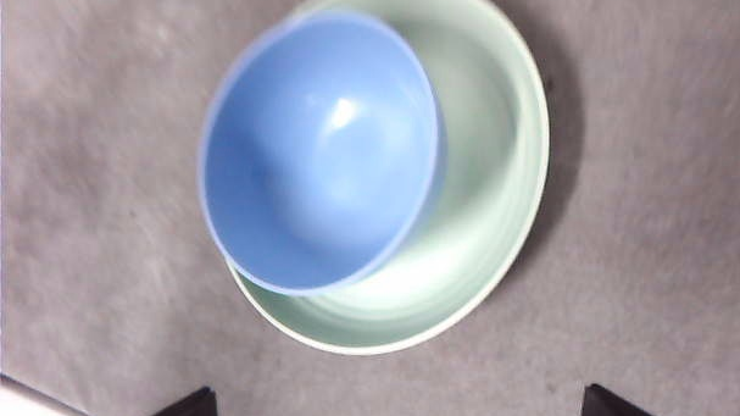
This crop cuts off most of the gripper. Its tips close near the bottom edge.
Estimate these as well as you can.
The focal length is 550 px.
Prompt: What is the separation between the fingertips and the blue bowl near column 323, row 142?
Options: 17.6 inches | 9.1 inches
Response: 9.1 inches

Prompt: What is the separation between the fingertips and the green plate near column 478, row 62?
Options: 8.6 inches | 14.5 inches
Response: 8.6 inches

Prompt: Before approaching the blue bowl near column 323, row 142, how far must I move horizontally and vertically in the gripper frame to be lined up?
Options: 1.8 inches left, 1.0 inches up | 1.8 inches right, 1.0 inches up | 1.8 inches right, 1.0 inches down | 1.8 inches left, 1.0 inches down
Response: 1.8 inches left, 1.0 inches up

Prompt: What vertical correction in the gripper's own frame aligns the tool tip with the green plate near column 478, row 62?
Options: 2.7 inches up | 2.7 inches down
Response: 2.7 inches up

